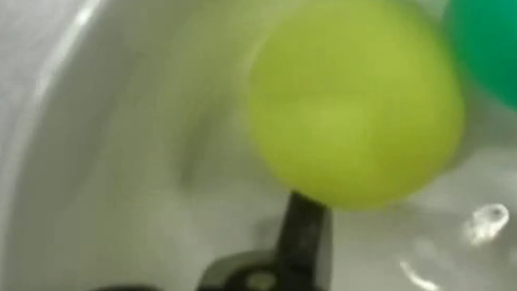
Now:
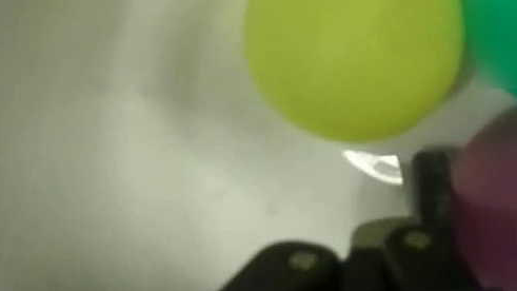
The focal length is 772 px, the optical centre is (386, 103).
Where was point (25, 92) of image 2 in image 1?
[121, 238]
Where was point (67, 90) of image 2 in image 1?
[154, 234]
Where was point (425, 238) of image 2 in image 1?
on the gripper
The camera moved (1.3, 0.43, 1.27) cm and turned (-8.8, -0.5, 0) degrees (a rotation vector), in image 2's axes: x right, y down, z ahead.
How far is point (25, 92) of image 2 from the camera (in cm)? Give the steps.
Same point in image 1: (121, 238)
Lens distortion: small
Corrected for the turn = (121, 238) rotated by (8.8, 0.5, 0) degrees = (132, 118)
Shift in x = 132 − 25 = 107 px
Pixels from centre = 132 − 386 = -254 px
Depth = (focal length × move right − pixels from centre × move ahead) ÷ shift = (772 × 1.3 − (-254) × 1.27) ÷ 107 = (1003.6 − (-322.58)) ÷ 107 = 1326.18 ÷ 107 = 12.4 cm
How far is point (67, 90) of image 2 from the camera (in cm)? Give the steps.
Same point in image 1: (154, 234)
Lens distortion: small
Corrected for the turn = (154, 234) rotated by (8.8, 0.5, 0) degrees = (165, 114)
Shift in x = 165 − 67 = 98 px
Pixels from centre = 165 − 386 = -221 px
Depth = (focal length × move right − pixels from centre × move ahead) ÷ shift = (772 × 1.3 − (-221) × 1.27) ÷ 98 = (1003.6 − (-280.67)) ÷ 98 = 1284.27 ÷ 98 = 13.1 cm
